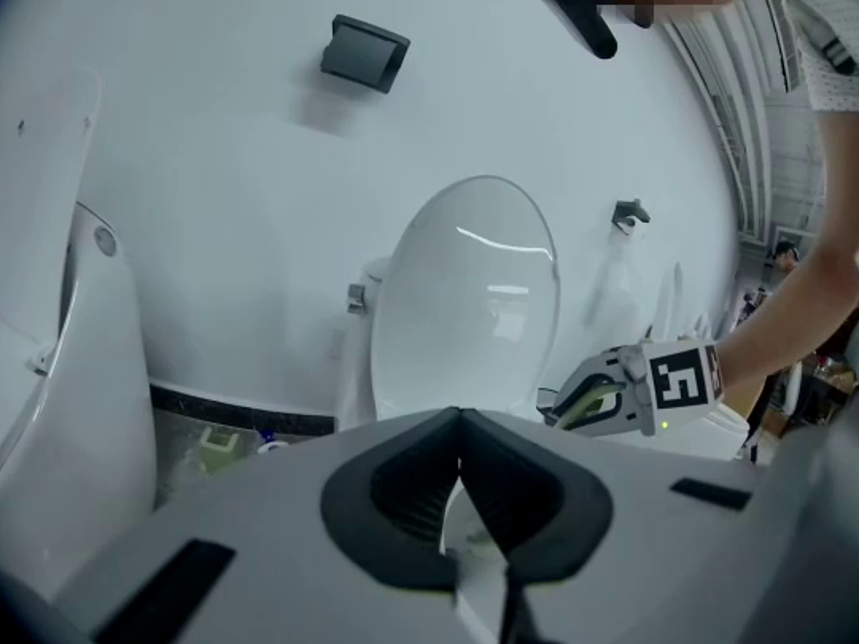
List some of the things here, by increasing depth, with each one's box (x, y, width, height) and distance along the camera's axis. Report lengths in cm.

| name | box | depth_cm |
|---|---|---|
| white toilet | [336, 177, 224, 254] | 38.3 |
| black toilet paper holder | [611, 199, 40, 36] | 85.5 |

